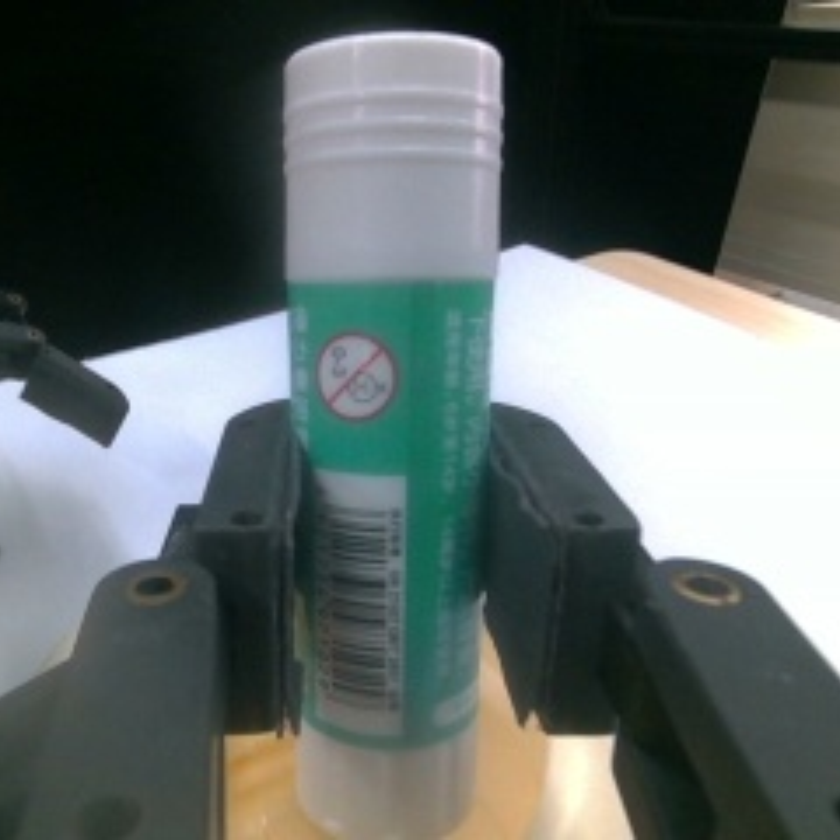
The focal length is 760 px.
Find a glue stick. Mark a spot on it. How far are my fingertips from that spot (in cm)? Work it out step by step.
Where the fingertips would meet: pixel (381, 463), depth ≈ 11.2 cm
Glue stick: pixel (390, 92), depth ≈ 8.0 cm
Ahead = object depth - fingertip depth = 8.0 - 11.2 = -3.2 cm
Right of the fingertips ≈ -0.2 cm
Down from the fingertips ≈ -4.1 cm
Total distance = sqrt(ahead^2 + right^2 + down^2) = sqrt((-3.2)^2 + (-0.2)^2 + (-4.1)^2) = 5.2 cm
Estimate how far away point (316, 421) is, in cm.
9.1
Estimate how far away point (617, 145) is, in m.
1.22
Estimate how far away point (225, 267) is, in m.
0.87
